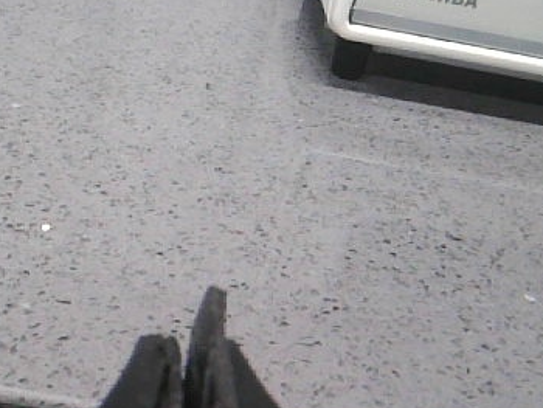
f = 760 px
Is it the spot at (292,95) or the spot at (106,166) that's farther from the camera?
the spot at (292,95)
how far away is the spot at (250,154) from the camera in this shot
~12.0 in
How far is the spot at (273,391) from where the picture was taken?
~7.6 in
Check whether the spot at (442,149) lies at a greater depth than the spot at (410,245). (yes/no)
yes
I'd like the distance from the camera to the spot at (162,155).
~11.3 in
